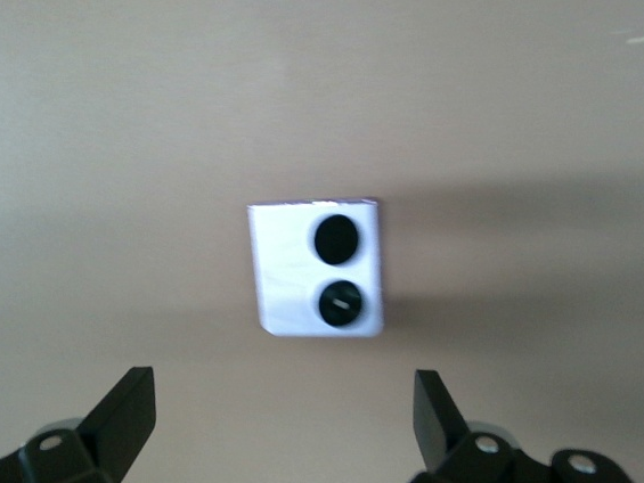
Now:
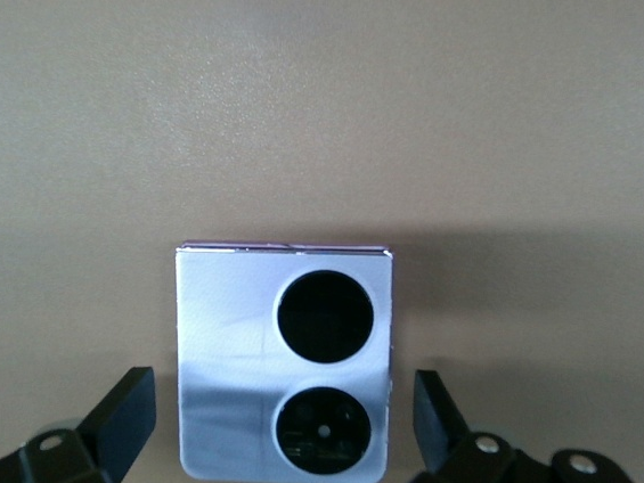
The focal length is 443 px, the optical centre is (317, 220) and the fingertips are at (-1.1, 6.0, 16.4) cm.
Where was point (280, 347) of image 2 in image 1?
[313, 259]
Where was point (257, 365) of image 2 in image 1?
[301, 269]
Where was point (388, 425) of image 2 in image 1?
[380, 300]
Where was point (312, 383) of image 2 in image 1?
[333, 277]
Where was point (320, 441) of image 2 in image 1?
[342, 310]
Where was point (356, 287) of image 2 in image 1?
[355, 223]
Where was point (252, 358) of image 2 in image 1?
[298, 266]
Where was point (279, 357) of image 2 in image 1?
[313, 264]
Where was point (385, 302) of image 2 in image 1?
[374, 231]
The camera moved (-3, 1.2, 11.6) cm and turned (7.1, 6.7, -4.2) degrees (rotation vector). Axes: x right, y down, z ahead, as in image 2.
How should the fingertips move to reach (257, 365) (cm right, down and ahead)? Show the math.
Match in image 1: (301, 269)
Lens distortion: small
Corrected for the turn = (301, 269) rotated by (-7.1, -6.7, 4.2) degrees = (242, 323)
Shift in y = 323 - 365 = -42 px
Pixels from centre = 323 - 220 = 103 px
Depth = (focal length * move down - pixels from centre * move ahead) / shift = (443 * 1.2 - 103 * 11.6) / (-42) = (531.6 - 1194.8) / (-42) = -663.2 / (-42) = 15.8 cm
Right of the camera = (x - centre x) * depth / focal length = (257 - 317) * 15.8 / 443 = -2.1 cm
Down from the camera = (y - centre y) * depth / focal length = (365 - 220) * 15.8 / 443 = 5.2 cm
From the fingertips = (right, down, depth) - fingertips = (-2.1, 5.2, 15.8) - (-1.1, 6.0, 16.4) = (-1.0, -0.8, -0.6) cm
Between the fingers? yes
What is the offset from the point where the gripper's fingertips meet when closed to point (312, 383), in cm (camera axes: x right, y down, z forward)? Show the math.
Match in image 1: (333, 277)
Lens distortion: small
Corrected for the turn = (333, 277) rotated by (-7.1, -6.7, 4.2) degrees = (274, 333)
Shift in y = 333 - 383 = -50 px
Pixels from centre = 333 - 220 = 113 px
Depth = (focal length * move down - pixels from centre * move ahead) / shift = (443 * 1.2 - 113 * 11.6) / (-50) = (531.6 - 1310.8) / (-50) = -779.2 / (-50) = 15.6 cm
Right of the camera = (x - centre x) * depth / focal length = (312 - 317) * 15.6 / 443 = -0.2 cm
Down from the camera = (y - centre y) * depth / focal length = (383 - 220) * 15.6 / 443 = 5.7 cm
From the fingertips = (right, down, depth) - fingertips = (-0.2, 5.7, 15.6) - (-1.1, 6.0, 16.4) = (0.9, -0.3, -0.8) cm
Between the fingers? yes
